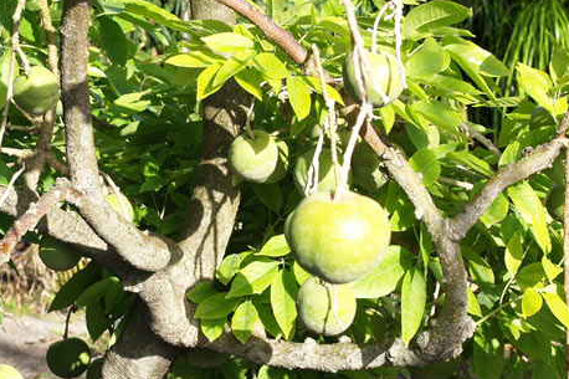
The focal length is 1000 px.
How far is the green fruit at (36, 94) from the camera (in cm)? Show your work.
Endpoints: (36, 65), (36, 117)
True size ≈ 6.1 cm
Size in pixels = 117 − 65 = 52 px
Depth = focal length × true size ÷ size in pixels = 1000 × 6.1 ÷ 52 = 117.3 cm
